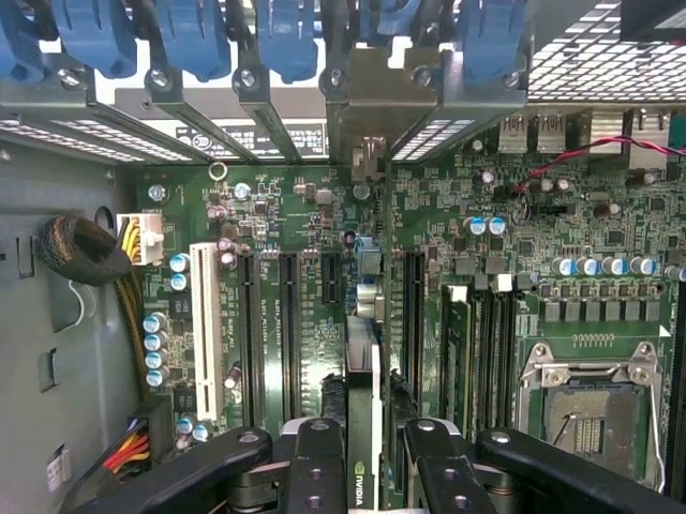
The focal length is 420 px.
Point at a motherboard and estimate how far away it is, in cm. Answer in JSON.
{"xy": [518, 310], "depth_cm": 21.5}
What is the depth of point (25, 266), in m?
0.142
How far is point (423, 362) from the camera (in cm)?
21.6
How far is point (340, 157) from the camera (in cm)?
19.5
